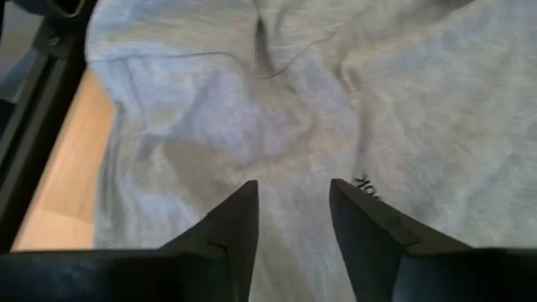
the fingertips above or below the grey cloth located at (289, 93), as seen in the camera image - Below
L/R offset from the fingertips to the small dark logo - Right by 42 mm
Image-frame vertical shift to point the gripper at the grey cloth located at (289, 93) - Up
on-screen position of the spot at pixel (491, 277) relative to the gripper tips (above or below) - Below
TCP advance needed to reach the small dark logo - 38 mm
